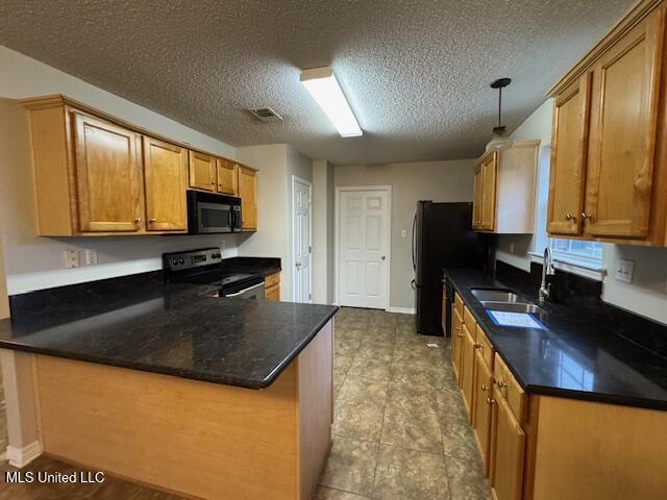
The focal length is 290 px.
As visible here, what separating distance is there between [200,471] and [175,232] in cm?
175

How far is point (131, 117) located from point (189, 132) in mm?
670

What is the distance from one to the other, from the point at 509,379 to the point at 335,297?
4.02 metres

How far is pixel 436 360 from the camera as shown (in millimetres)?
3049

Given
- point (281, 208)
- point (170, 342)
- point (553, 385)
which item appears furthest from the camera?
point (281, 208)

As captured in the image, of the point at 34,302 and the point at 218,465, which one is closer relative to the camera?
the point at 218,465

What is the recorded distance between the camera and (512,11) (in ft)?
4.55

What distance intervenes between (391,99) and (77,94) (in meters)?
2.27

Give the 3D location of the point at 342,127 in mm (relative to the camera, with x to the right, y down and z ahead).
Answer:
(85, -1180, 2789)

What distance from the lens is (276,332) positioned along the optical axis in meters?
1.43

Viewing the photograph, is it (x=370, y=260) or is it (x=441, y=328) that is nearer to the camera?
(x=441, y=328)

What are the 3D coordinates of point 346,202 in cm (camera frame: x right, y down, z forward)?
(23, -82, 502)

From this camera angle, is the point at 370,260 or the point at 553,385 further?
the point at 370,260

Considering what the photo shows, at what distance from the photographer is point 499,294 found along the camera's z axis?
252 centimetres

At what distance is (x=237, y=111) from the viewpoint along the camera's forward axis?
102 inches

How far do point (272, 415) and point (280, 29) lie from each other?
6.28 feet

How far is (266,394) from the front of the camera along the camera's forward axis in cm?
130

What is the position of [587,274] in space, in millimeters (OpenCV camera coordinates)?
(1513, 146, 1727)

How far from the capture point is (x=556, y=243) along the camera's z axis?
7.50ft

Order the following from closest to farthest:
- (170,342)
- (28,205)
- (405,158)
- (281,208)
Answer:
(170,342) < (28,205) < (281,208) < (405,158)

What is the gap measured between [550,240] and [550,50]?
1.29 m

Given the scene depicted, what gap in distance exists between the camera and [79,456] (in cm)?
159

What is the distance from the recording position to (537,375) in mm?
1067
